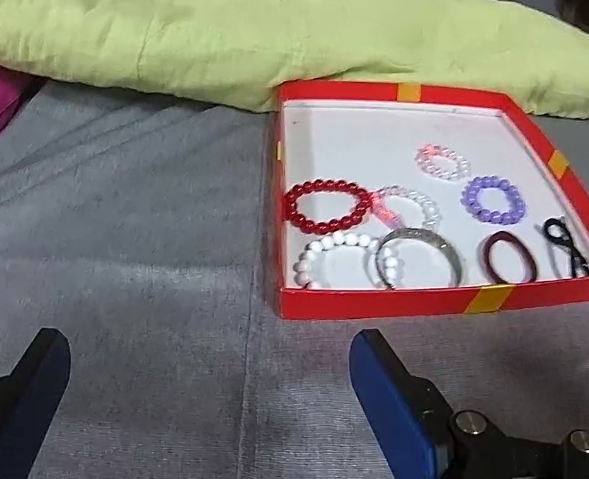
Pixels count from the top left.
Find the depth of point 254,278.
About 28.7 cm.

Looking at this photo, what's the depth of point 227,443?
About 20.6 cm.

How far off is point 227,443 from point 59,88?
About 43.3 cm.

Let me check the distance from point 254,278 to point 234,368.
About 6.9 cm.

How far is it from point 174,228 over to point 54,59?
About 23.0 cm.

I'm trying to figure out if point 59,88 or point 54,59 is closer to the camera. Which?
Point 54,59.

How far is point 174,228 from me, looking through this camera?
About 31.5 cm.

